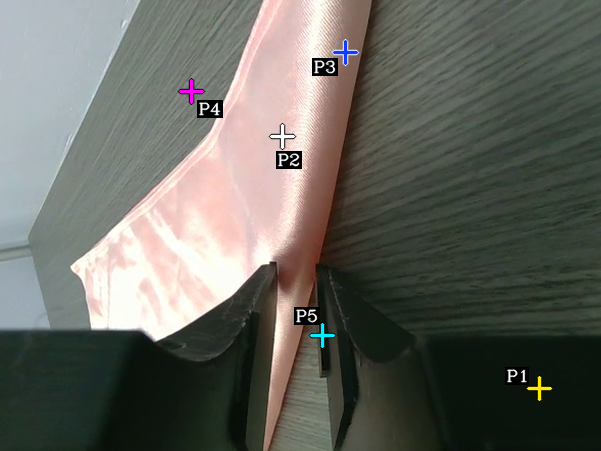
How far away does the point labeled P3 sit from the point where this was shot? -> Approx. 0.122m.
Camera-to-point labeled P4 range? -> Approx. 0.204m.
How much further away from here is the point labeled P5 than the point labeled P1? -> Approx. 0.116m.
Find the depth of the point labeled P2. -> Approx. 0.148m.
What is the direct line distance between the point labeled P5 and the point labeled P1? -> Approx. 0.120m.
